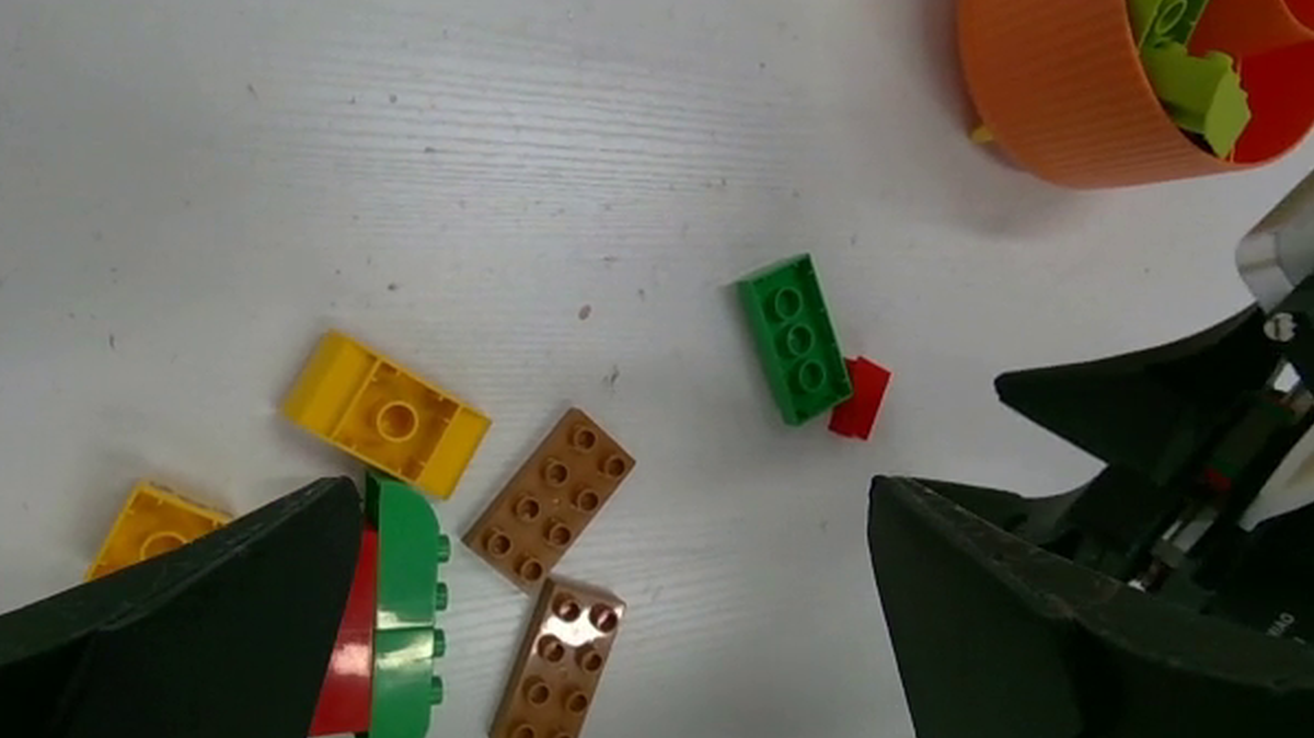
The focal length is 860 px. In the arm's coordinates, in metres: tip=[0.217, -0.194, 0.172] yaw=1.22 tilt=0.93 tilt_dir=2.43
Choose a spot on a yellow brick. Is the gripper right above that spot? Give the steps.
Yellow brick: at (355, 399)
Where the gripper would land: (434, 438)
Error right in the picture ~ -0.024 m
Error up in the picture ~ 0.014 m
Picture right, in the arm's axes = (cos(yaw), sin(yaw)) = (cos(1.22), sin(1.22)) = (0.344, 0.939)
Picture up, in the arm's axes = (-sin(yaw), cos(yaw)) = (-0.939, 0.344)
Move = error right * picture right + error up * picture up = -0.024 * (0.344, 0.939) + 0.014 * (-0.939, 0.344) = (-0.021, -0.018) m
Goal = tip + move = (0.217, -0.194) + (-0.021, -0.018) = (0.196, -0.212) m
Length of the move = sqrt((-0.021)**2 + (-0.018)**2) = 0.028 m
Lined up (within 0.02 m)? 0.028 >= 0.02, so no
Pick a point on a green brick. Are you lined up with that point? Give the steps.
Green brick: at (782, 301)
Where the gripper would land: (434, 438)
Error right in the picture ~ 0.146 m
Error up in the picture ~ 0.049 m
Picture right, in the arm's axes = (cos(yaw), sin(yaw)) = (cos(1.22), sin(1.22)) = (0.344, 0.939)
Picture up, in the arm's axes = (-sin(yaw), cos(yaw)) = (-0.939, 0.344)
Move = error right * picture right + error up * picture up = 0.146 * (0.344, 0.939) + 0.049 * (-0.939, 0.344) = (0.004, 0.154) m
Goal = tip + move = (0.217, -0.194) + (0.004, 0.154) = (0.221, -0.040) m
Length of the move = sqrt(0.004**2 + 0.154**2) = 0.154 m
Lined up (within 0.02 m)? 0.154 >= 0.02, so no
